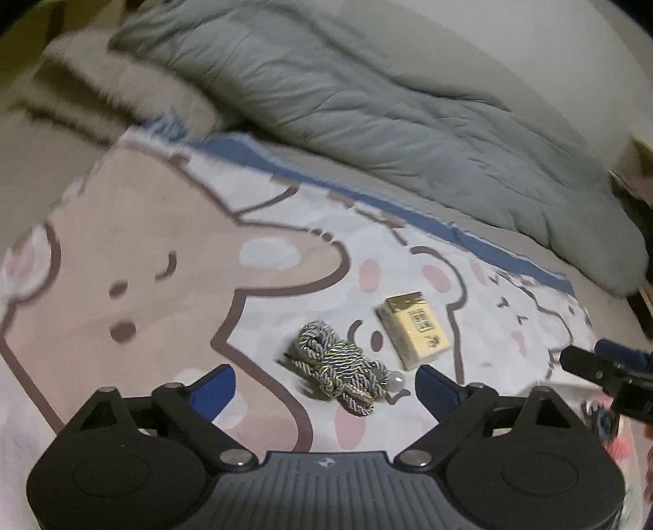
Nearer to camera: the cartoon-bear blanket at [163, 285], or pixel [156, 460]?
Options: the cartoon-bear blanket at [163, 285] | pixel [156, 460]
pixel [156, 460]

Check whether the distance from the camera to the small yellow box at [414, 330] is below 10 centimeters.
Options: No | Yes
No

Camera-to-pixel [525, 355] range?
Options: 59.9 centimeters | 37.3 centimeters | 23.2 centimeters | 14.4 centimeters
37.3 centimeters

Give the depth of pixel [398, 125] relative to the camera.
Options: 96.8 centimeters | 52.6 centimeters
52.6 centimeters

